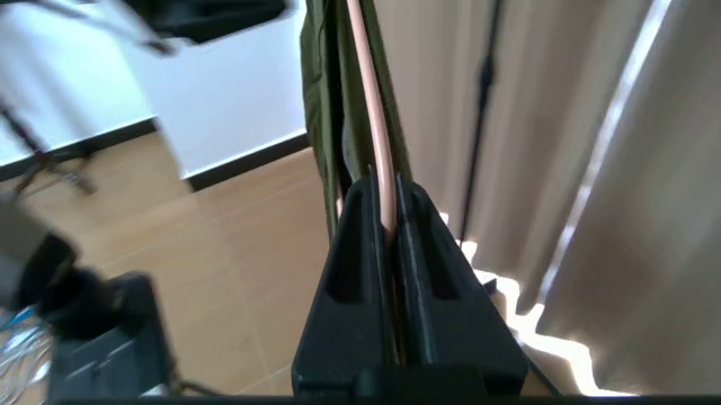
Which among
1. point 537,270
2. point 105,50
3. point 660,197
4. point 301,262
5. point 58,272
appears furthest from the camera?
point 105,50

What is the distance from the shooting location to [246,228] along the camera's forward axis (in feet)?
5.099

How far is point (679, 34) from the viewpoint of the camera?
19.37 inches

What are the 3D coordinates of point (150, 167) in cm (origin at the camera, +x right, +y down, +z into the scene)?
(-116.4, -20.4, 201.7)

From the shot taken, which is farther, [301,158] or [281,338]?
[301,158]

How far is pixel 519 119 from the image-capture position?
808mm

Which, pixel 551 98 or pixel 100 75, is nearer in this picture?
pixel 551 98

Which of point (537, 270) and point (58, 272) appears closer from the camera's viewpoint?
point (58, 272)

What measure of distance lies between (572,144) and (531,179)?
147 millimetres

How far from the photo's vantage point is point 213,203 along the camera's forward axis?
1.711 meters

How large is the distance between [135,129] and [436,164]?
199.4 centimetres

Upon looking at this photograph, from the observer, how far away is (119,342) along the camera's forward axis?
47.4 cm

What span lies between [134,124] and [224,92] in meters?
0.987

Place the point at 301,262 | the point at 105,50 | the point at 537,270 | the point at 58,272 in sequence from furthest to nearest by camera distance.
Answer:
the point at 105,50 > the point at 301,262 > the point at 537,270 > the point at 58,272

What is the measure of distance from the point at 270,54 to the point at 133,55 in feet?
1.769

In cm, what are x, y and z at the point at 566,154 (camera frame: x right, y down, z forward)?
(42.0, -10.0, 73.7)

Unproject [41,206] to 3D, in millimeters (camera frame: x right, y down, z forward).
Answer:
(-1692, 15, 1908)

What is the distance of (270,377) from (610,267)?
0.941 metres

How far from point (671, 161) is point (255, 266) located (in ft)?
4.139

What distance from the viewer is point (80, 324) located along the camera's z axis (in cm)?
45.7

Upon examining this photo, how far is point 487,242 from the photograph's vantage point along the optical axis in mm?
1159

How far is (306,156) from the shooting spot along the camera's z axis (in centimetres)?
185.8

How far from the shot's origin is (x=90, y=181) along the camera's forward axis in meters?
2.011
